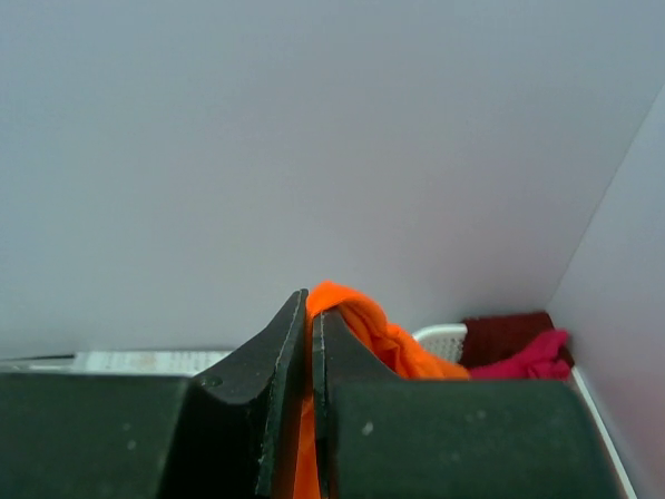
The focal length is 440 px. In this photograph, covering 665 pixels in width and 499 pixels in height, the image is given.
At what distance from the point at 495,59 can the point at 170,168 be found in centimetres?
36.1

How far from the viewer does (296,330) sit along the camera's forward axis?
0.107 m

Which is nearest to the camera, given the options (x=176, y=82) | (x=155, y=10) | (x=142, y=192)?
(x=155, y=10)

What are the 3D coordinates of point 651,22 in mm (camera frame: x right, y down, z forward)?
(301, -214, 412)

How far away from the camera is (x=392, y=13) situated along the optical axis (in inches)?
15.72

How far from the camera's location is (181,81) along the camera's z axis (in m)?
0.431

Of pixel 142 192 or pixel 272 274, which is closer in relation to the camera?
pixel 142 192

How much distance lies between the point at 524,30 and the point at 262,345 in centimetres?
43.7

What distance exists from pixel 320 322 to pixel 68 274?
0.595 meters

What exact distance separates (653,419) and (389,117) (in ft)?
1.397

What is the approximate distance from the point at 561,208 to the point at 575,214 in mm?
23

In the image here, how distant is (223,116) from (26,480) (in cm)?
46.3

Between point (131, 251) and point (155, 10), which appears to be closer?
point (155, 10)

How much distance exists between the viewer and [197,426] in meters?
0.036

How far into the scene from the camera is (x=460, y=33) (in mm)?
412

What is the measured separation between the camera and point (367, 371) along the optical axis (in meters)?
0.081

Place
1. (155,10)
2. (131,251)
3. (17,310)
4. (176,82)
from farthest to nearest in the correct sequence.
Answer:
1. (17,310)
2. (131,251)
3. (176,82)
4. (155,10)

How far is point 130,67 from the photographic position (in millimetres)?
421

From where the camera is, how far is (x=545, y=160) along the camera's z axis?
19.80 inches

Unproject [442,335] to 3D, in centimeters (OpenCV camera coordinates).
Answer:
(15.9, 12.5, 62.9)

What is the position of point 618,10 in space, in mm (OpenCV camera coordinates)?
(265, -221, 404)

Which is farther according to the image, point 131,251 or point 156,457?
point 131,251

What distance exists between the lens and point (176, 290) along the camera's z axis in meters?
0.616
